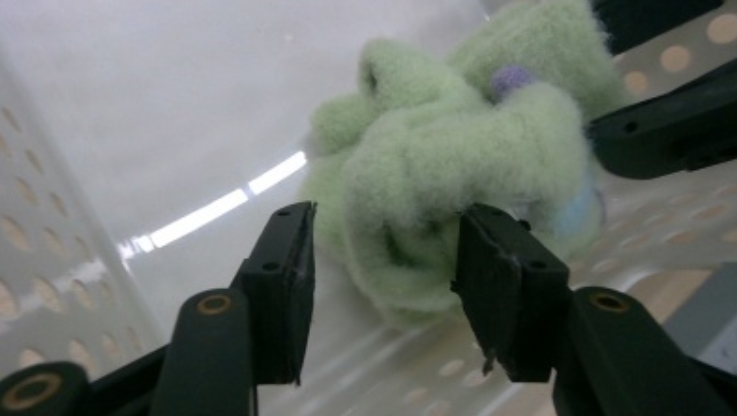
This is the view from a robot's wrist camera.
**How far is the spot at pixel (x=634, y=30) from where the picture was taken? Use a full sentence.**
Along the camera's viewing axis, the spot at pixel (x=634, y=30) is 13.1 centimetres out.

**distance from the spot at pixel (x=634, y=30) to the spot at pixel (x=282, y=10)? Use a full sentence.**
The segment joining the spot at pixel (x=634, y=30) and the spot at pixel (x=282, y=10) has a length of 13.2 centimetres.

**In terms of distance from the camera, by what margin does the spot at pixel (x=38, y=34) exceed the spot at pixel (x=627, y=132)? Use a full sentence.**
Subtracting the depth of the spot at pixel (x=627, y=132) from that of the spot at pixel (x=38, y=34) gives 3.9 centimetres.

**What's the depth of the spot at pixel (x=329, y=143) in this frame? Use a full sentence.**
Looking through the camera, the spot at pixel (x=329, y=143) is about 15.6 centimetres away.

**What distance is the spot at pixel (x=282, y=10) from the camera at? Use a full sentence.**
The depth at the spot at pixel (x=282, y=10) is 17.2 centimetres.

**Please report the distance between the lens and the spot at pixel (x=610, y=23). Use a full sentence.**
The spot at pixel (x=610, y=23) has a depth from the camera of 12.9 centimetres.

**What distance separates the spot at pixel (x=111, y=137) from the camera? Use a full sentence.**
Relative to the camera, the spot at pixel (x=111, y=137) sits at a depth of 14.4 centimetres.

